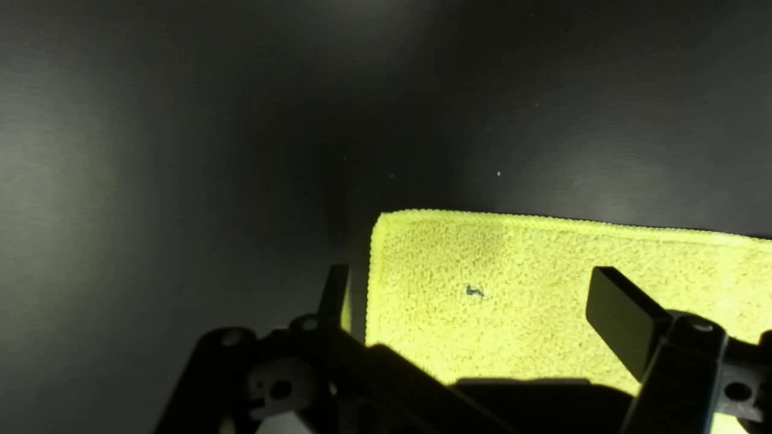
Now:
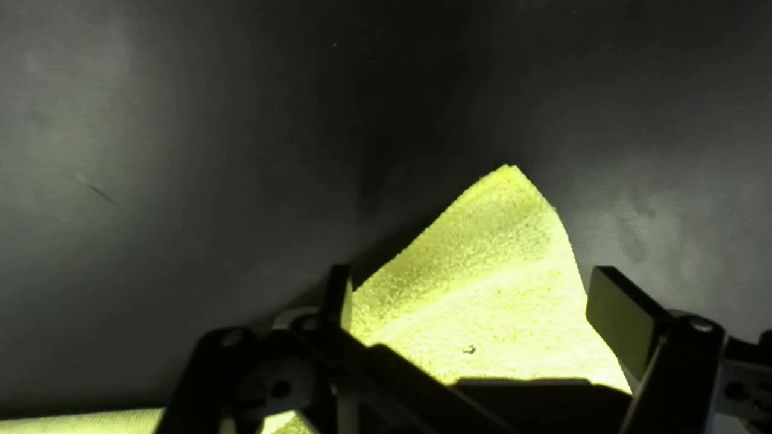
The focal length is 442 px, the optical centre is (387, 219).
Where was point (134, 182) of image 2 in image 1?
hidden
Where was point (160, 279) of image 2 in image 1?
out of view
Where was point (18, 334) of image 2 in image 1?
out of view
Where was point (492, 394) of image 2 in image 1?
on the gripper
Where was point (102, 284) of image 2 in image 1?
out of view
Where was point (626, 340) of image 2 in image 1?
on the gripper
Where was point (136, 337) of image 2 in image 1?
out of view
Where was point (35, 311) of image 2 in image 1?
out of view
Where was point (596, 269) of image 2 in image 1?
on the gripper
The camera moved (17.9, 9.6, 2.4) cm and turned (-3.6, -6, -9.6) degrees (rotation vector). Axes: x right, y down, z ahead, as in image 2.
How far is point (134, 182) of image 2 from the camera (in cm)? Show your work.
Same point in image 1: hidden, so can't triangulate
Depth ≈ 19.1 cm
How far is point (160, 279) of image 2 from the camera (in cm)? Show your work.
Same point in image 1: out of view, so can't triangulate
Depth ≈ 20.4 cm
